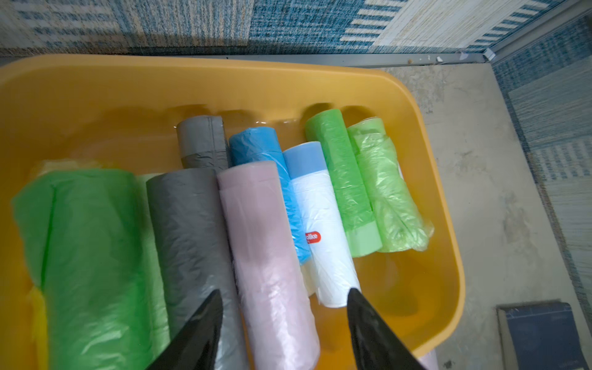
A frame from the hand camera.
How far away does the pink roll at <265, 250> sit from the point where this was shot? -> 13.4 cm
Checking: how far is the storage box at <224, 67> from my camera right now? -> 15.6 cm
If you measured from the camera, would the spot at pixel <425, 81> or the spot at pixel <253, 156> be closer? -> The spot at pixel <253, 156>
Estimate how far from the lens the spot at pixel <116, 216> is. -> 11.7 cm
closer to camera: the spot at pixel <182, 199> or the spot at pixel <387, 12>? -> The spot at pixel <182, 199>
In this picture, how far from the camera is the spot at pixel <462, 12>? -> 31.5 cm
